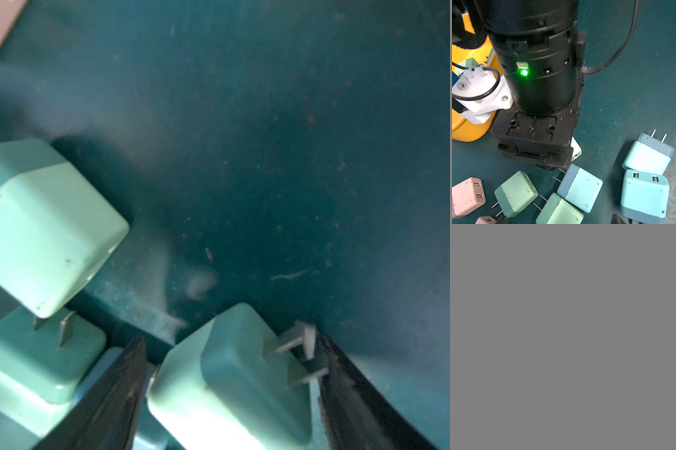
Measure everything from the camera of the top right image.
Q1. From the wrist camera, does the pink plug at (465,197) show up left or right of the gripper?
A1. That's left.

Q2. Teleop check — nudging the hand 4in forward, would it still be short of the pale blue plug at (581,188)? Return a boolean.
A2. false

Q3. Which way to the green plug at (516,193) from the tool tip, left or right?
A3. Should be left.

